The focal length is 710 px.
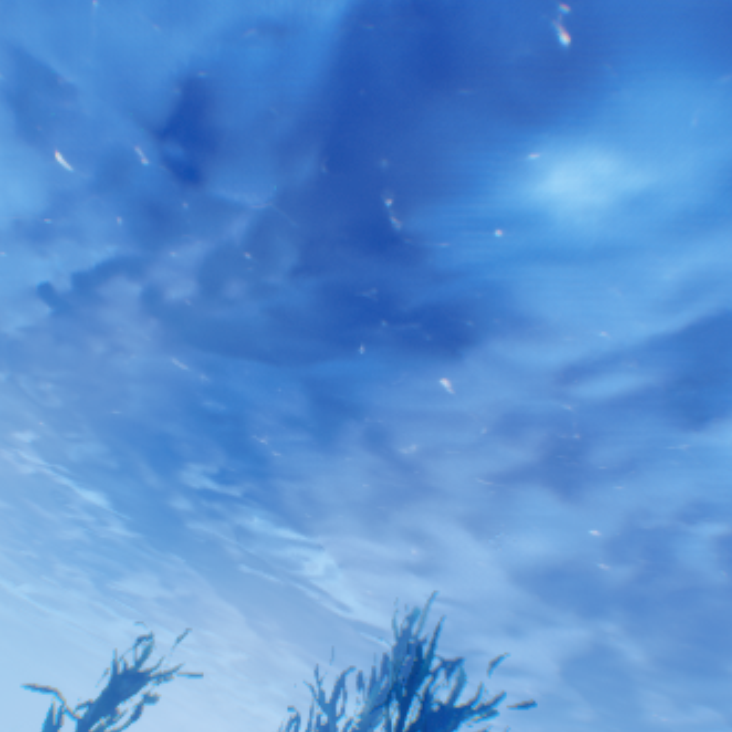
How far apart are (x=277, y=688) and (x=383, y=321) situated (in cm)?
2453

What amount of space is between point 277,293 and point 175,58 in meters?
3.39

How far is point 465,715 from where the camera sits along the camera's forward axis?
6658mm

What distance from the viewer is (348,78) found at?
26.2ft

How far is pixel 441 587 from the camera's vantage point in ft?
52.5

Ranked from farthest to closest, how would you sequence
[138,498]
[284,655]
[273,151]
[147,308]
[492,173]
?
[284,655] → [138,498] → [147,308] → [273,151] → [492,173]

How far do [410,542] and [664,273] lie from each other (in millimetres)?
8464

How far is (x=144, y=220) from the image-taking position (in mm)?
10587

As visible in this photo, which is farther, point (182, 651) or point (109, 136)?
point (182, 651)

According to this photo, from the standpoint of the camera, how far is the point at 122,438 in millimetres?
16287

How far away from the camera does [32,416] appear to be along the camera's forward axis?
56.5ft

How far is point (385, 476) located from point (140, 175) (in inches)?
267

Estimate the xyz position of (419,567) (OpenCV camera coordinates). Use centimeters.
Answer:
(116, 460, 1566)

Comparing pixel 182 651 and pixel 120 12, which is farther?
pixel 182 651

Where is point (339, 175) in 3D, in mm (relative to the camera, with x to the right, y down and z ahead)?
(-370, -2179, 8886)

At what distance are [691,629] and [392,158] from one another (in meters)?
10.6

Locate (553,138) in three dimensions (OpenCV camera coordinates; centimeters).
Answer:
(181, -217, 772)

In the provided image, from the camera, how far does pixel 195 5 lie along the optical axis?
26.2ft

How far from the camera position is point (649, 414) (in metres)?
9.94

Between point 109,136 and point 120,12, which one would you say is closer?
point 120,12

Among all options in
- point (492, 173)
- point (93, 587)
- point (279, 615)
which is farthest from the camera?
point (93, 587)

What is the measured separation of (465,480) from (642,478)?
9.49ft

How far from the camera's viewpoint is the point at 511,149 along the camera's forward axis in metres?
7.94
